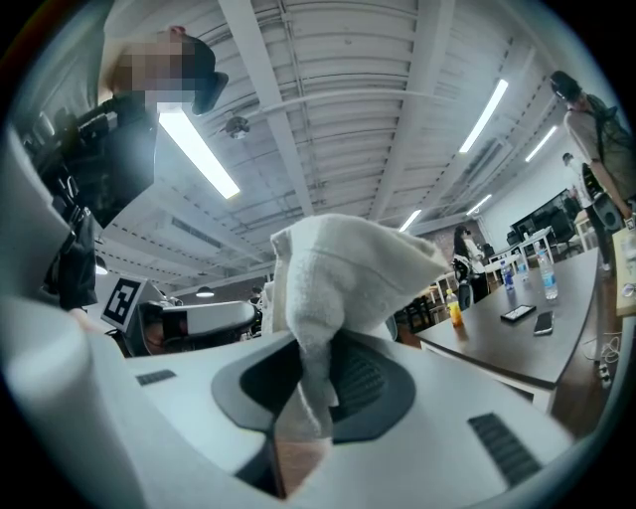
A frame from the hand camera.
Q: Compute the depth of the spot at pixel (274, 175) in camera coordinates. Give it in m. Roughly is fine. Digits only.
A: 2.1
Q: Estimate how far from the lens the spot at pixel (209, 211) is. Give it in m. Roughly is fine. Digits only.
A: 2.3
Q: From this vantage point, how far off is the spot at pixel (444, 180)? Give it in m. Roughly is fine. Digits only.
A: 2.7
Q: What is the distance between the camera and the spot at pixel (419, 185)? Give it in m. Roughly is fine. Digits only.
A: 3.0
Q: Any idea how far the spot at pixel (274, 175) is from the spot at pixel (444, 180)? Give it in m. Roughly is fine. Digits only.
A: 3.8
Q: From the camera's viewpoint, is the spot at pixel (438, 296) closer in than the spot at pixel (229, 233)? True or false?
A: False.
